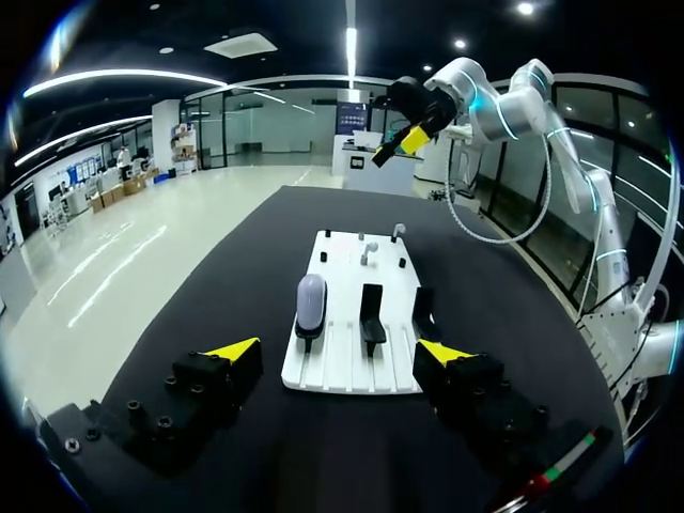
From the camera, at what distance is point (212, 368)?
2.49 inches

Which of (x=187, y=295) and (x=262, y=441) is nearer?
(x=262, y=441)

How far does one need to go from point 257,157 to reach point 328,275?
546.5 centimetres

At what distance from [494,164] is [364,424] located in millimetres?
4094

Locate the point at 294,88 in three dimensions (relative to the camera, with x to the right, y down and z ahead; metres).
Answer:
(-1.151, -3.895, 3.906)

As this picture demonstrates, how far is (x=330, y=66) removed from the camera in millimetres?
3326

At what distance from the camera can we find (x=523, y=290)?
31.2cm

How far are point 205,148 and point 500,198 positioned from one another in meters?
6.561

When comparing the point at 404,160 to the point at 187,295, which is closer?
the point at 187,295

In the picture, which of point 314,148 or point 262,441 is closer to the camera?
point 262,441

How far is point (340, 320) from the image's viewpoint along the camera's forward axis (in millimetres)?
237

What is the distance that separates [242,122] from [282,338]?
5.816 m

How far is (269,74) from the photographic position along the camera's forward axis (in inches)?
136.95

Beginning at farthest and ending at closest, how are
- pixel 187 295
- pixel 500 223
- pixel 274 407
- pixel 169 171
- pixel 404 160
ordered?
pixel 169 171 → pixel 500 223 → pixel 404 160 → pixel 187 295 → pixel 274 407

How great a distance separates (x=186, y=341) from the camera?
0.188 m

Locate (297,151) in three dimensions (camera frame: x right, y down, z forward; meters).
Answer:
(-1.095, -2.506, 4.668)

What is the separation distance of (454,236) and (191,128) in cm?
615.7

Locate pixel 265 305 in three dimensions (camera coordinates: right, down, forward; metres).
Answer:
(-0.095, 0.053, 0.253)

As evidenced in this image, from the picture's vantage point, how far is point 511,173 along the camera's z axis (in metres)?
2.518

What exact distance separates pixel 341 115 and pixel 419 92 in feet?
13.707

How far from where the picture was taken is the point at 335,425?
0.461 feet

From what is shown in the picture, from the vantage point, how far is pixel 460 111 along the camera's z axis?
12.20 inches

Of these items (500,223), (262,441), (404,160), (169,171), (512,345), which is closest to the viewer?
(262,441)
